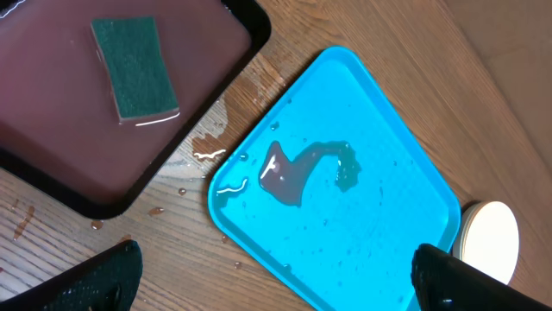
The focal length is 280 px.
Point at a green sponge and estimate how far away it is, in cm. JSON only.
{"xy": [136, 67], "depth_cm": 25.7}
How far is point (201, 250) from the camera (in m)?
0.313
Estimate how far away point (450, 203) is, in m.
0.510
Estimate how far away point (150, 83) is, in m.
0.262
